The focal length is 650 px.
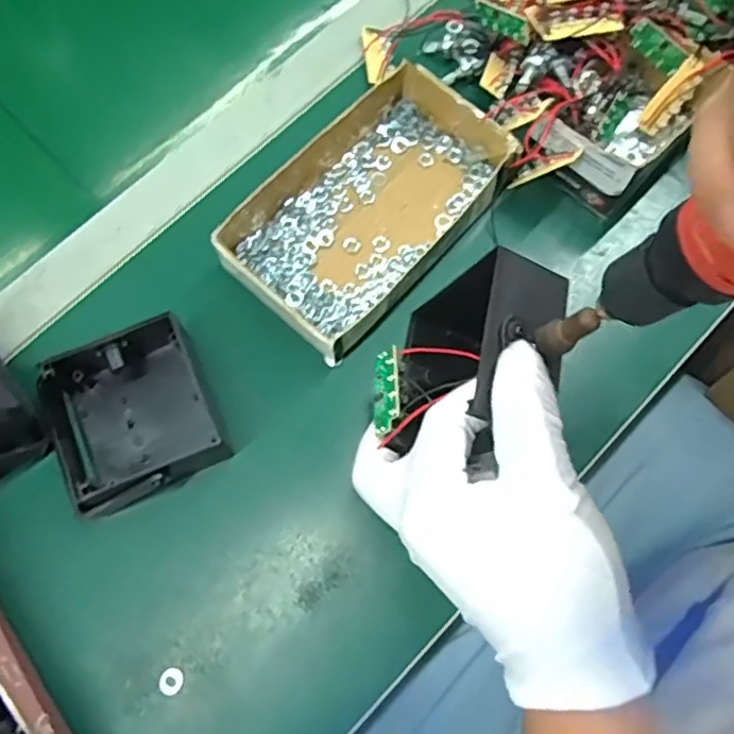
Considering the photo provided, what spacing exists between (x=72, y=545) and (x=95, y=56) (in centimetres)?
59.9

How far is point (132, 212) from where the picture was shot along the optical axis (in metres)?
0.434

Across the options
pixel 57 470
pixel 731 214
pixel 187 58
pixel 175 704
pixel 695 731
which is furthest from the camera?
pixel 187 58

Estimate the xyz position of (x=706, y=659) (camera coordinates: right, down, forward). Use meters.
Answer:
(0.174, 0.149, 0.329)

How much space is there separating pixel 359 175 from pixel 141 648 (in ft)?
1.043

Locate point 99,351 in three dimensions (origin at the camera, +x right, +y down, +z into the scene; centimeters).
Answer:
(-15.4, -0.9, 37.4)

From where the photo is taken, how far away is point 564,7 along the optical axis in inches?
16.46

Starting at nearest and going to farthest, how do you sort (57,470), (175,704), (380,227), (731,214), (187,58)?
(731,214)
(175,704)
(57,470)
(380,227)
(187,58)

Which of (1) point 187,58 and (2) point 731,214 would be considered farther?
(1) point 187,58

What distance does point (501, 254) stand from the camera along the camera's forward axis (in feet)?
0.961

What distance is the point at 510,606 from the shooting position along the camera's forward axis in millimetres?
244

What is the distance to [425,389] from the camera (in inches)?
13.10

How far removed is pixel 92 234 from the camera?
1.416 feet

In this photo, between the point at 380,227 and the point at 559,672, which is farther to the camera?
the point at 380,227

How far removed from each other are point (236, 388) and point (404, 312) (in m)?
0.115

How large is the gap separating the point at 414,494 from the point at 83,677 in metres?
0.215

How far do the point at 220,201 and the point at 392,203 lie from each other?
11.8cm

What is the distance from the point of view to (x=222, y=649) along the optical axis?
35.3 cm

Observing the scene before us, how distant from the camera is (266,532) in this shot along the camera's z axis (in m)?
0.371

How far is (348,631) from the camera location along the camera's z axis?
356 mm

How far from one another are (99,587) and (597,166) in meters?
0.381

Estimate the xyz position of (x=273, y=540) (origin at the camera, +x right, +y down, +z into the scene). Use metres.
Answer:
(-0.054, 0.099, 0.370)
